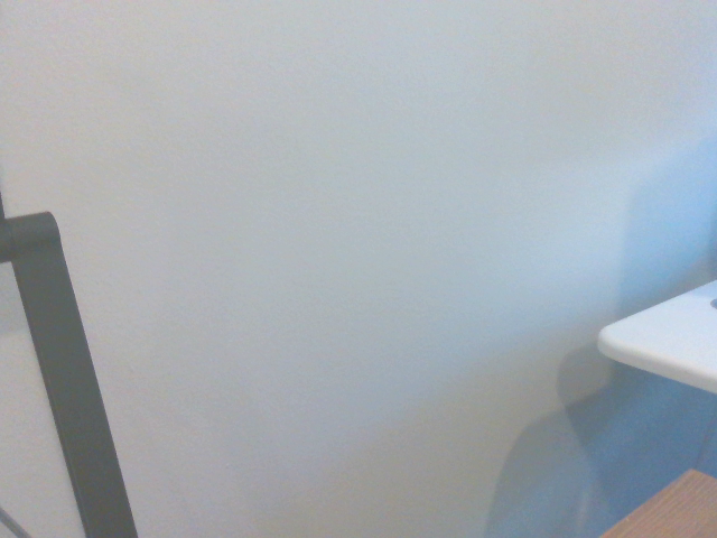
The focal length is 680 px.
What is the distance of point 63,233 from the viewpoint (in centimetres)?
40.4

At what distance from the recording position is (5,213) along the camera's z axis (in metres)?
0.384
